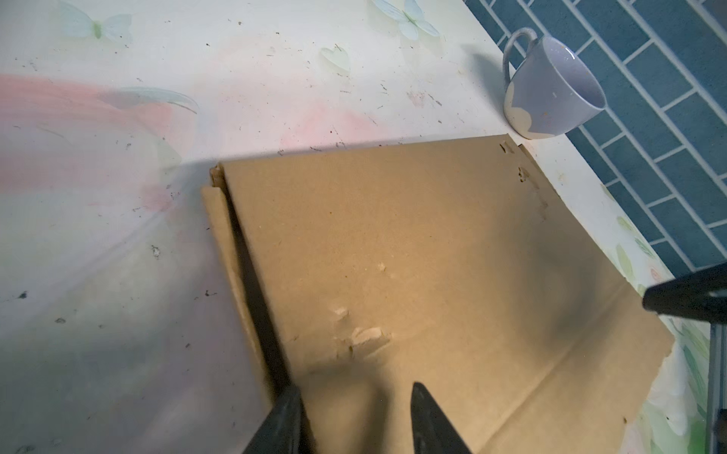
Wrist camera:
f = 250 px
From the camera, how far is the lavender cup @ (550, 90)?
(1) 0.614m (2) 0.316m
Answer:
2
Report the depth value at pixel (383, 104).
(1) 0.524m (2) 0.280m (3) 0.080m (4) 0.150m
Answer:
2
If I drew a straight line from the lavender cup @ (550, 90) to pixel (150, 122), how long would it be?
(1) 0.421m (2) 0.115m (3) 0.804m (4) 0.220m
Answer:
1
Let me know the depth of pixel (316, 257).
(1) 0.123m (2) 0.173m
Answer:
1
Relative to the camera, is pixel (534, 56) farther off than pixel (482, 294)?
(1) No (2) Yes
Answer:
2
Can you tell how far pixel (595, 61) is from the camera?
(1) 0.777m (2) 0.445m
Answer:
2
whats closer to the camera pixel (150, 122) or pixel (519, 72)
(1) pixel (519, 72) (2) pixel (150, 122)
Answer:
2
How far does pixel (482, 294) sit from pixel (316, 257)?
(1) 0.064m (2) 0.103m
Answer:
2
